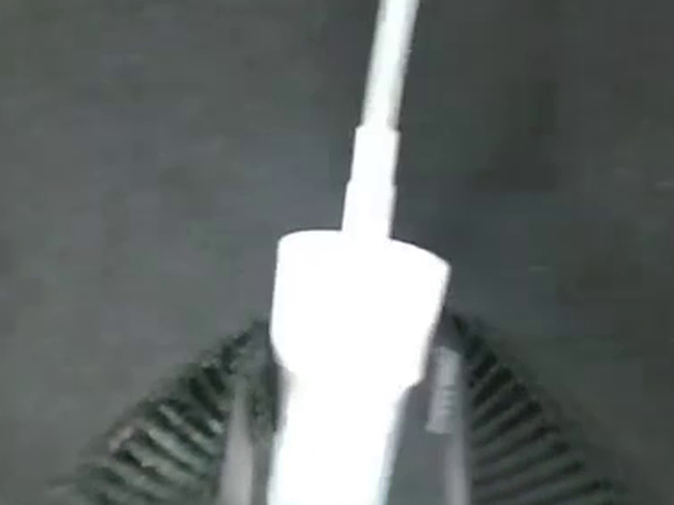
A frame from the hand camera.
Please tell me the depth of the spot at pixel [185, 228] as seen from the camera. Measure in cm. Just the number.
15.4

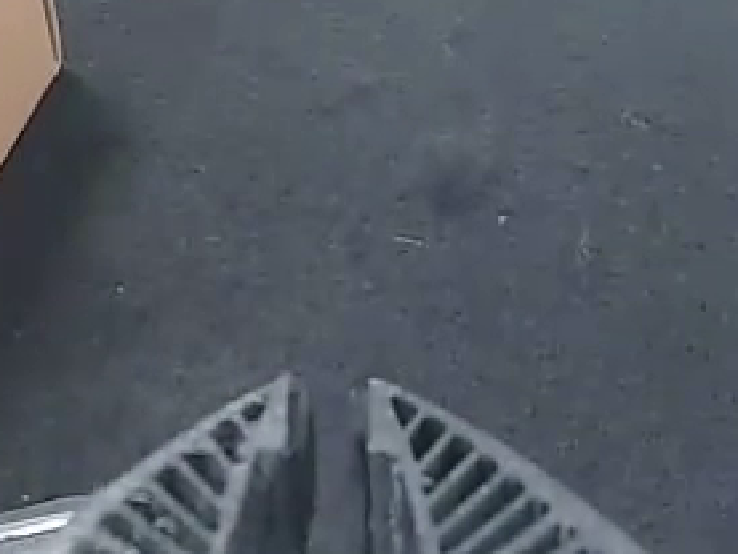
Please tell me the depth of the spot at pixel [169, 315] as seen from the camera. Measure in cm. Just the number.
26.4

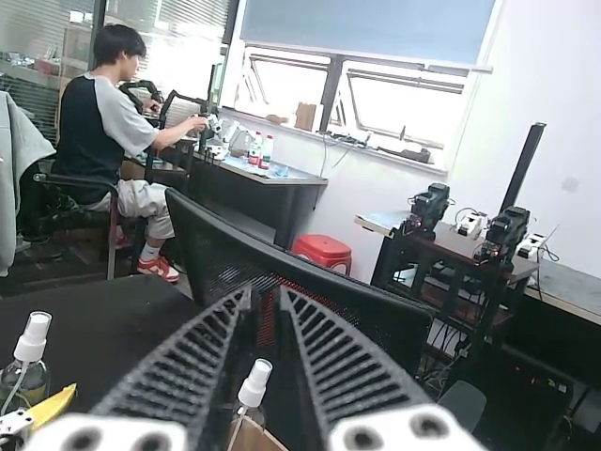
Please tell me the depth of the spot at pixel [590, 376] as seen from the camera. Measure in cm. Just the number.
128.2

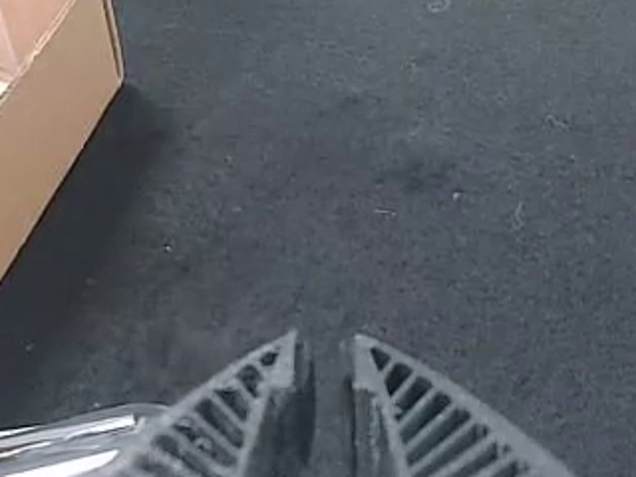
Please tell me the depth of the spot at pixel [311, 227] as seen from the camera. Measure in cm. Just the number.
27.0

